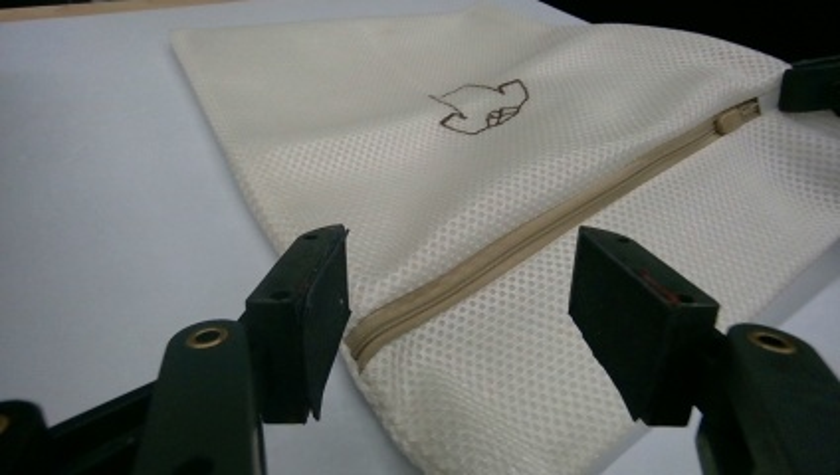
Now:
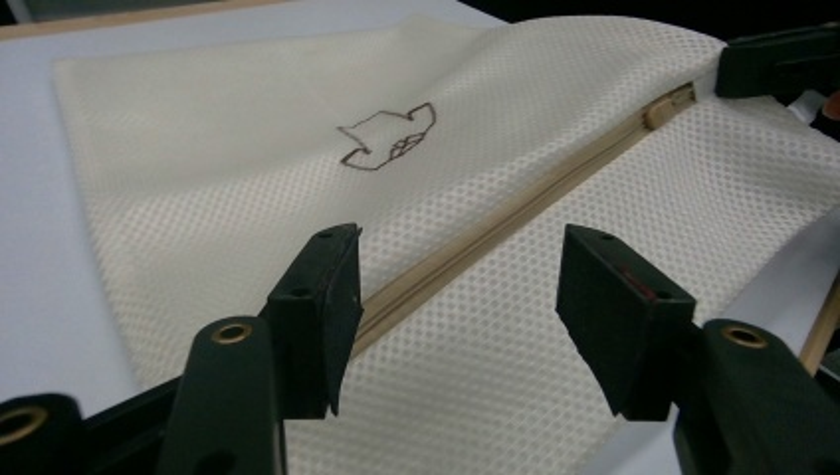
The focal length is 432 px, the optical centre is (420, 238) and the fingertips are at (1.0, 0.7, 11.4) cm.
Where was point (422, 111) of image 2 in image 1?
[513, 87]
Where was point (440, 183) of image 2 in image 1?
[541, 154]
